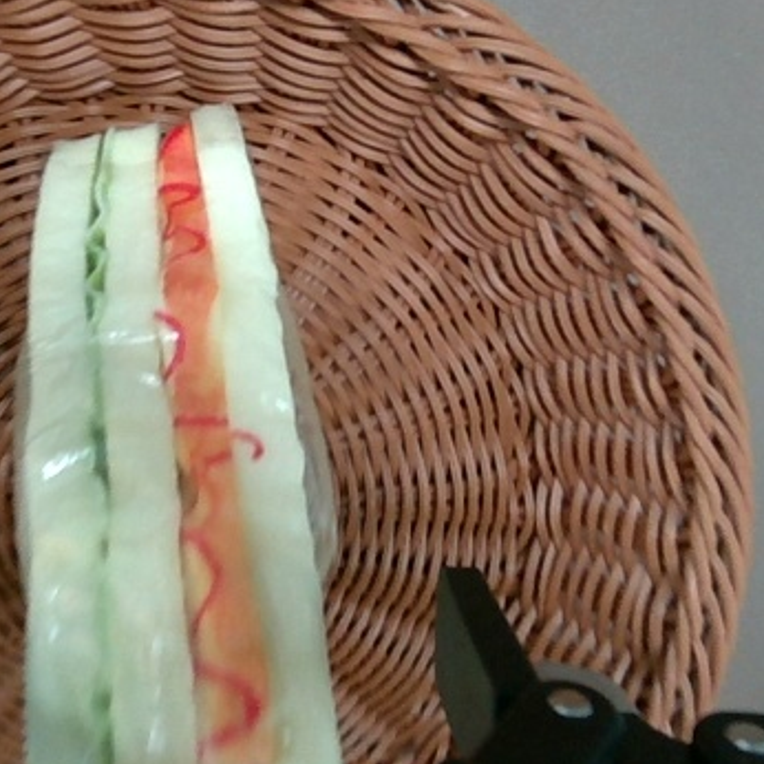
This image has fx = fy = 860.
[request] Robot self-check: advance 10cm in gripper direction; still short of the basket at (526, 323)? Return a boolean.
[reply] False
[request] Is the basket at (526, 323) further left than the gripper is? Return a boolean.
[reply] False
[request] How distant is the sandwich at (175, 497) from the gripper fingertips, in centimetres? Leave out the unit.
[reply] 2.9
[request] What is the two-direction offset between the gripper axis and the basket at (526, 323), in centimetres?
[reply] right 8.2; up 3.8
